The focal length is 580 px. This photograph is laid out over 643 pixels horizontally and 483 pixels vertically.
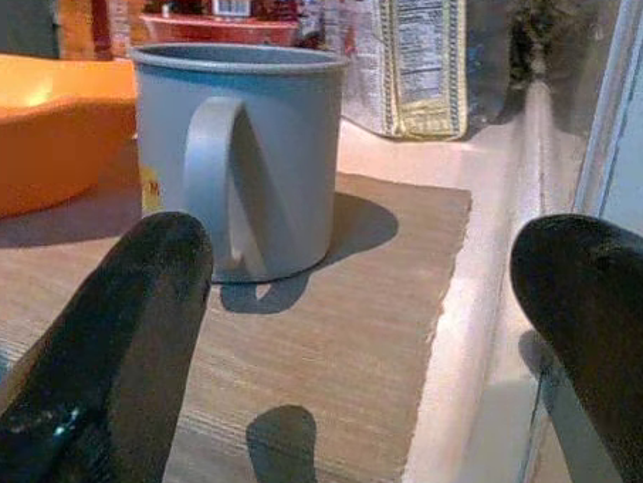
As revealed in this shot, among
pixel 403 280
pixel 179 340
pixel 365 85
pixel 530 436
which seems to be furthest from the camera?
pixel 365 85

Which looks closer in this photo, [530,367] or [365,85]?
[530,367]

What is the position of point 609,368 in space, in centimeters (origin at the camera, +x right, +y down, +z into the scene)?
(4.0, 1.7, 8.0)

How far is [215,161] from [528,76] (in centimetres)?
50.0

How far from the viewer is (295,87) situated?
0.180 m

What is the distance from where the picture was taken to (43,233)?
24.0cm

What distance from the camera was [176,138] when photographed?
0.599 ft

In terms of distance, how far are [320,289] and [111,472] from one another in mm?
147

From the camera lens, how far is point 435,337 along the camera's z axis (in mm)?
182

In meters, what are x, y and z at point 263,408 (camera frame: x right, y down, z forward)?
(-0.015, 0.042, 0.150)

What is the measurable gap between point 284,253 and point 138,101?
0.238 ft

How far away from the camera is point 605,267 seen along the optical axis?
0.079m

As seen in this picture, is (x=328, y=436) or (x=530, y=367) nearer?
(x=530, y=367)

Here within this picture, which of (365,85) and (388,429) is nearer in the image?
(388,429)

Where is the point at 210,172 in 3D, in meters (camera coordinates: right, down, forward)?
(-0.029, -0.018, 0.153)

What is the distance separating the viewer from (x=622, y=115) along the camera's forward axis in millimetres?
104

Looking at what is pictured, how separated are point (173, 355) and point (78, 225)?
0.188 metres

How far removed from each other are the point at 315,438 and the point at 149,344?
0.080 meters

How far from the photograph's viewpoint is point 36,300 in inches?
7.58

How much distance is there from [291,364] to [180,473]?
1.60 inches

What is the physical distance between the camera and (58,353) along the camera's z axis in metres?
0.065

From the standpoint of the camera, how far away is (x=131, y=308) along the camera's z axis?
0.234 ft

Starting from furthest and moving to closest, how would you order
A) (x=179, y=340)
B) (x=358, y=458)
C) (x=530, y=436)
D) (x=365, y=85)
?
1. (x=365, y=85)
2. (x=358, y=458)
3. (x=530, y=436)
4. (x=179, y=340)
